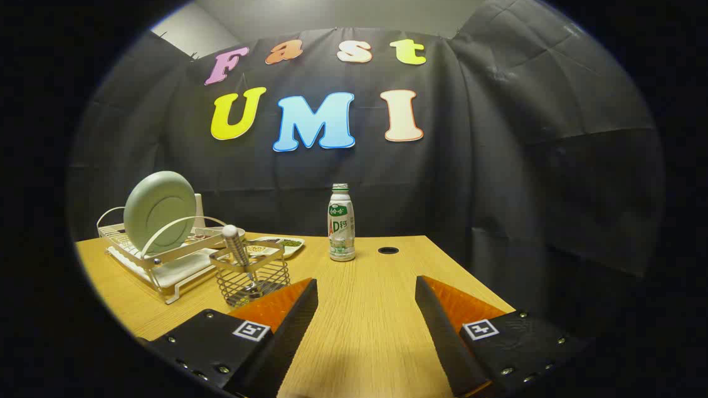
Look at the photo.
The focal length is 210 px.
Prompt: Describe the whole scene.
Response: A light wooden table stands in front of a black curtain decorated with colourful letters. Dishware in a rack and a wire basket sit on the left, and a white and green bottle stands near the middle. Two black and orange gripper fingers come in from the bottom of the view.

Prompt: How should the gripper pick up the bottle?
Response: Grip it around the sides, keeping it upright.

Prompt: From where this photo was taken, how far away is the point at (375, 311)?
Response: 23.1 cm

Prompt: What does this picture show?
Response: A gripper's two fingers reach over a wooden table that holds a bottle, a dish rack with a plate and a small wire basket, with a dark curtain behind.

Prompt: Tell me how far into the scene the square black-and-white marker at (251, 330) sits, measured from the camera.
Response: 6.4 cm

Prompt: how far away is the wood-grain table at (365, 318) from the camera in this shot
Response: 21.4 cm

